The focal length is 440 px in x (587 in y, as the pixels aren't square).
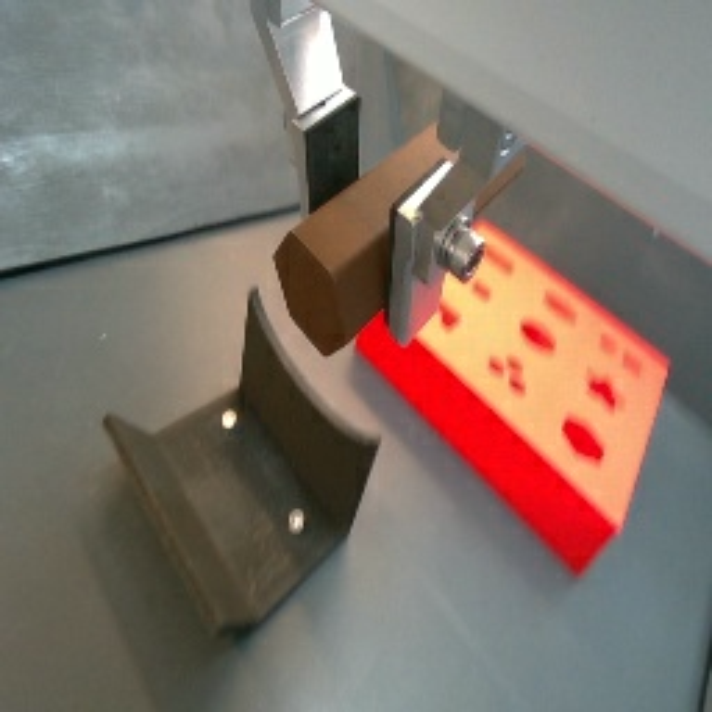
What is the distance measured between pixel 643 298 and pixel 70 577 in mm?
582

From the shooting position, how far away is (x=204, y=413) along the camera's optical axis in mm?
309

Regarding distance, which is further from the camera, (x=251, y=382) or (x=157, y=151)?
(x=157, y=151)

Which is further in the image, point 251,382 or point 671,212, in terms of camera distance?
point 251,382

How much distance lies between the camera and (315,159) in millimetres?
141

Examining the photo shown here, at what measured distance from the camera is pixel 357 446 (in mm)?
252

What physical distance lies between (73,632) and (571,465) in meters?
0.318

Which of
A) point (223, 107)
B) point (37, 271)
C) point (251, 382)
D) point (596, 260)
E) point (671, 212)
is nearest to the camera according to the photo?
point (671, 212)

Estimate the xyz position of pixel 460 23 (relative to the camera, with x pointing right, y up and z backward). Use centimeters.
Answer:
(1.9, 4.1, -7.1)

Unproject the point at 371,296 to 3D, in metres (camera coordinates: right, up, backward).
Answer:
(0.007, 0.014, -0.137)

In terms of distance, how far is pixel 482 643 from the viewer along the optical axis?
10.61 inches

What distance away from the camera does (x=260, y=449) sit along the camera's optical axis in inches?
11.93

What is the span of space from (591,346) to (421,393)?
185 millimetres

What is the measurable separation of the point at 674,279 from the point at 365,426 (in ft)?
1.288

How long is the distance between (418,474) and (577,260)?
1.141ft

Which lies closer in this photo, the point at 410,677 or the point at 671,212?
the point at 671,212

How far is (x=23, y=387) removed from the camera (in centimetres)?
29.0

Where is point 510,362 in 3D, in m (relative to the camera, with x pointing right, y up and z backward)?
(0.139, -0.005, -0.372)

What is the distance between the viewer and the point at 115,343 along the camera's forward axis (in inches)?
13.14

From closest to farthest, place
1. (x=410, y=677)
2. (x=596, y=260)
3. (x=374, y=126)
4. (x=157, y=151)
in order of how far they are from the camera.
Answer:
(x=410, y=677) < (x=157, y=151) < (x=596, y=260) < (x=374, y=126)

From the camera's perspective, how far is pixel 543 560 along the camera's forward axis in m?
0.319

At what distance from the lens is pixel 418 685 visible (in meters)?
0.245

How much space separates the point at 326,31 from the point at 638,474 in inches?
16.74
